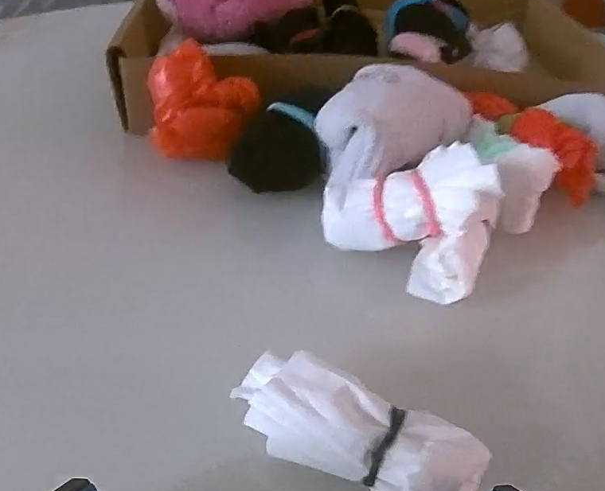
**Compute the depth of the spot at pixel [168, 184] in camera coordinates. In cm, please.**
Around 27.9 centimeters.

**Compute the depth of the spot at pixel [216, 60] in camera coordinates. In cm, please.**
Around 29.4 centimeters.

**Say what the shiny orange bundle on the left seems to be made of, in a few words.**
Thin plastic, like a bag

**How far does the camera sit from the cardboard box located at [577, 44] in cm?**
Around 41.0 centimeters.

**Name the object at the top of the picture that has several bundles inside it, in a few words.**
An open cardboard box

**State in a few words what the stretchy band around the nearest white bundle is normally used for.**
Holding things together

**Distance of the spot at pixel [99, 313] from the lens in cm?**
Around 21.0 centimeters.

